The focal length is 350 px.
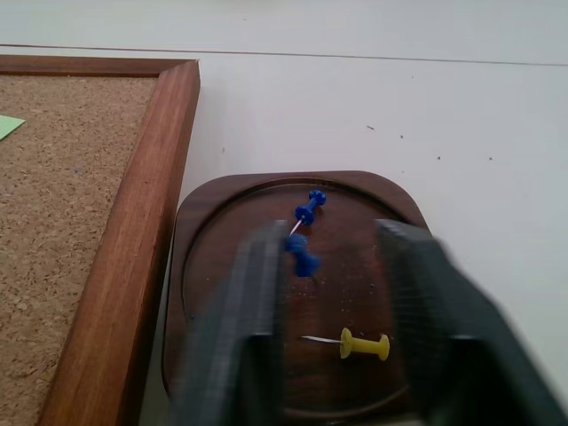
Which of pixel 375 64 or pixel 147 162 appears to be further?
pixel 375 64

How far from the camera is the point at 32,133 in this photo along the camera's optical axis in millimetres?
153

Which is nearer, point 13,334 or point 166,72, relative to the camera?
point 13,334

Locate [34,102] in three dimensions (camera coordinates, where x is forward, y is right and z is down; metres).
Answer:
(0.169, -0.121, -0.054)

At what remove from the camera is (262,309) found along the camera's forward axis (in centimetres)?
6.1

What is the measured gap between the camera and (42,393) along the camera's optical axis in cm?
8.8

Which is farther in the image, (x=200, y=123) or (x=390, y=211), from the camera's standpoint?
(x=200, y=123)

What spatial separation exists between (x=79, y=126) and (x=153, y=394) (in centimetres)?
12.3

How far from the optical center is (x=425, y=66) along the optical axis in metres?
0.259

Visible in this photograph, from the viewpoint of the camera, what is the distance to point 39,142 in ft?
0.490

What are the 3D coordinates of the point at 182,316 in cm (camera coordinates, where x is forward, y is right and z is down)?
(10.3, -2.9, 3.1)

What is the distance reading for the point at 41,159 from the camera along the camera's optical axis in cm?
14.2

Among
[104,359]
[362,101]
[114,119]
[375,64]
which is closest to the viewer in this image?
[104,359]

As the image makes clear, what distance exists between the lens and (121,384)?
8.6cm

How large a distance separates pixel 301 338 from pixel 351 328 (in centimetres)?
1.6

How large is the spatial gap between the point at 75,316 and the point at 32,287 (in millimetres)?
21

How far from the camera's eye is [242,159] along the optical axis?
0.168m

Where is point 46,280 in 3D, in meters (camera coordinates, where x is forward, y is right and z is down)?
(0.107, -0.072, 0.021)

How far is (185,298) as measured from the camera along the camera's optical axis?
108 mm

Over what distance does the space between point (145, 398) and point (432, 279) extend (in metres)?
0.082

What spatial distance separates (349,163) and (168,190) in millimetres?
89

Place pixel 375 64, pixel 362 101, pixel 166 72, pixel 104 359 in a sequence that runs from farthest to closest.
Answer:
1. pixel 375 64
2. pixel 362 101
3. pixel 166 72
4. pixel 104 359
